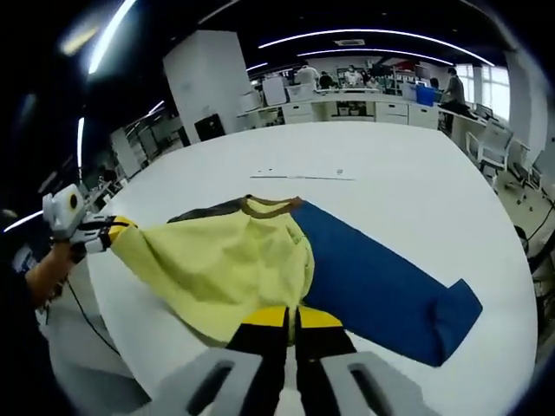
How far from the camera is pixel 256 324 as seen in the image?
8.5 cm

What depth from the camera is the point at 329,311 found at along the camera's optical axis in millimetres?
200

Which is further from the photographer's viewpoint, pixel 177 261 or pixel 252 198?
pixel 252 198

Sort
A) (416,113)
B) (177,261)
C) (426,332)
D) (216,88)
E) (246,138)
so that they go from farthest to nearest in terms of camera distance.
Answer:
(216,88) → (416,113) → (246,138) → (177,261) → (426,332)

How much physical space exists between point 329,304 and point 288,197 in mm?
255

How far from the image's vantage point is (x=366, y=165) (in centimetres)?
44.4

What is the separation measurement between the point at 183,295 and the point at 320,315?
212 millimetres

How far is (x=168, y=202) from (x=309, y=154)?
515mm

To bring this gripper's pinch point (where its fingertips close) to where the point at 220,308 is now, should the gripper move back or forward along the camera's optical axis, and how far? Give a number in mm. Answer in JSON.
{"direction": "forward", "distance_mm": 68}

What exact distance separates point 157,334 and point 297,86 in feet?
8.058

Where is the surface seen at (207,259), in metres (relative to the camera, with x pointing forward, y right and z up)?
(0.219, -0.103, -0.049)

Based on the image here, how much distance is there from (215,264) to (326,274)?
14.7cm

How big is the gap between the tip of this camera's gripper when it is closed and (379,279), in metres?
0.143

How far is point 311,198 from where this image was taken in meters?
0.381

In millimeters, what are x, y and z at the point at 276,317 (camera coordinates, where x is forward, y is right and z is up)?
(93, -6, -54)

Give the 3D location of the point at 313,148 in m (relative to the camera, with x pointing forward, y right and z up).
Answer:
(0.595, 0.091, 0.254)

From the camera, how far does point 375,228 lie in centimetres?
28.2

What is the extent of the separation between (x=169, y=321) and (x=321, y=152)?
59.9 cm

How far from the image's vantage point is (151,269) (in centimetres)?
21.2

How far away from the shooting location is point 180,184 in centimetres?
64.9

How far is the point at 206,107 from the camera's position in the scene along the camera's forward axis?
2.235 metres

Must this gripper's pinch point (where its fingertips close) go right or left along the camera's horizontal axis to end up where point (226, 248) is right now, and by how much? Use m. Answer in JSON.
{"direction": "left", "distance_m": 0.092}

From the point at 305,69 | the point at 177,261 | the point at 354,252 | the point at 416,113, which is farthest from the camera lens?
the point at 305,69

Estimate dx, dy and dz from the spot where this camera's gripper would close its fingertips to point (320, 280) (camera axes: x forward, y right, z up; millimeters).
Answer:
(105, 33, -23)

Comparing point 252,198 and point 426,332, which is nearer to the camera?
point 426,332

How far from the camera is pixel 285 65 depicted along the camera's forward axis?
4133mm

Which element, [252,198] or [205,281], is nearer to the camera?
[205,281]
